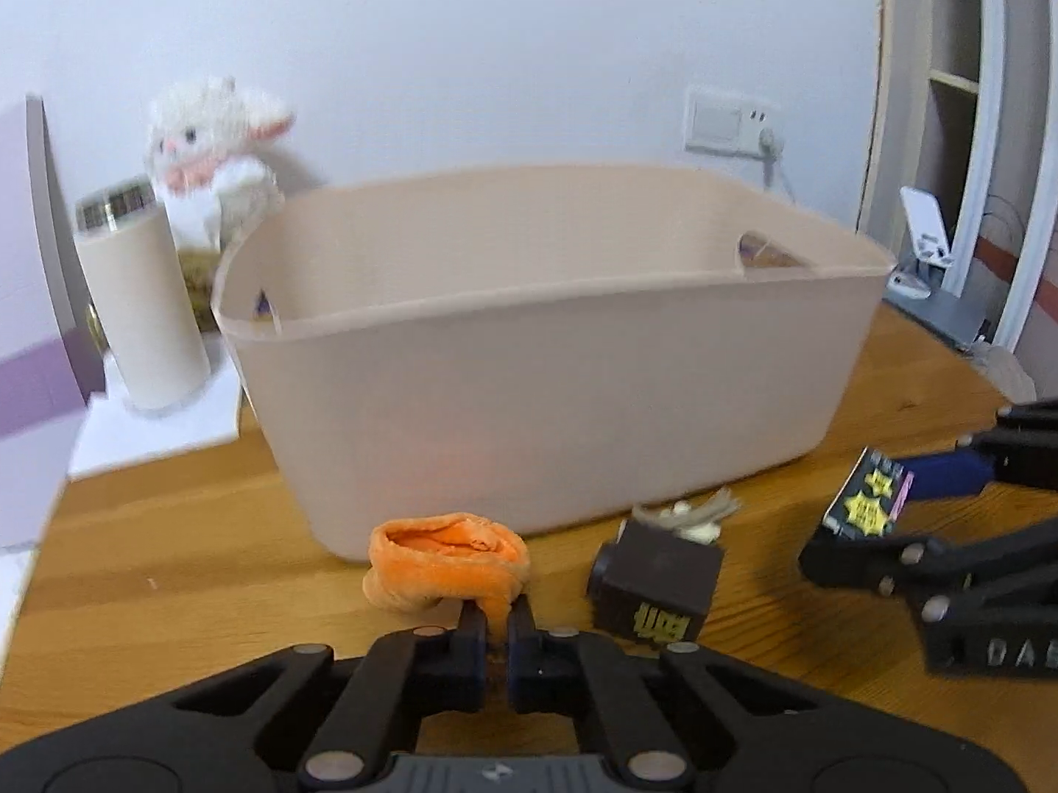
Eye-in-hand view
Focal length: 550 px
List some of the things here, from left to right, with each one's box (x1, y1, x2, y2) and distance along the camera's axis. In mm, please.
white paper: [68, 335, 241, 479]; 309 mm
white cylindrical bottle: [76, 179, 210, 410]; 257 mm
white sheep plush toy: [147, 78, 294, 252]; 385 mm
beige plastic bin: [214, 166, 893, 559]; 163 mm
small black box: [586, 519, 724, 646]; 181 mm
white wall socket: [684, 86, 783, 158]; 600 mm
white phone stand: [887, 187, 953, 300]; 519 mm

